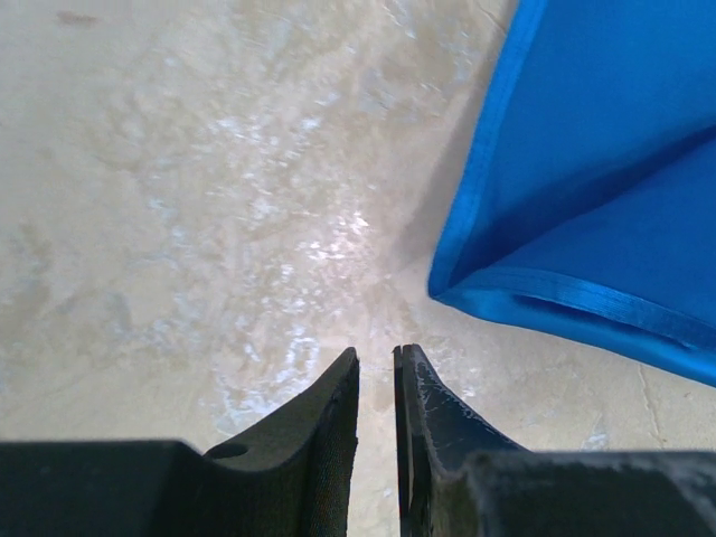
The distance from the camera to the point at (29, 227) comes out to 20.8 cm.
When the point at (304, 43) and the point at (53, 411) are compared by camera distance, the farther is the point at (53, 411).
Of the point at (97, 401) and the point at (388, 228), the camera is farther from the point at (97, 401).
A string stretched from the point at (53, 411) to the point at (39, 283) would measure 6.4 cm.
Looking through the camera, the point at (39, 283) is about 21.6 cm away.
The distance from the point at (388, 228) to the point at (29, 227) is 14.6 cm.
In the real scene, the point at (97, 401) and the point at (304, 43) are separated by 18.2 cm, point to point.
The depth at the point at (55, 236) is 20.8 cm.
